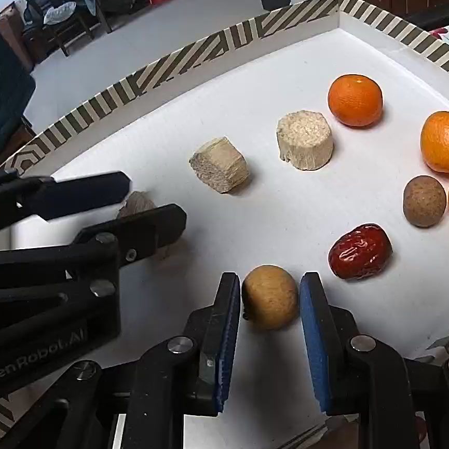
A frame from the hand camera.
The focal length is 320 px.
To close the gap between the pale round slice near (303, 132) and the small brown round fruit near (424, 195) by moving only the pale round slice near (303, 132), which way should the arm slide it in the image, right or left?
Right
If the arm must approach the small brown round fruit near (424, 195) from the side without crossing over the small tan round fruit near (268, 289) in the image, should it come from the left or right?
Right
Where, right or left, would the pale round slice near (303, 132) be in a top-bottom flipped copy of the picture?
Right
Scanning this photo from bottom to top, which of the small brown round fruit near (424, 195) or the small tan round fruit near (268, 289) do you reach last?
The small brown round fruit
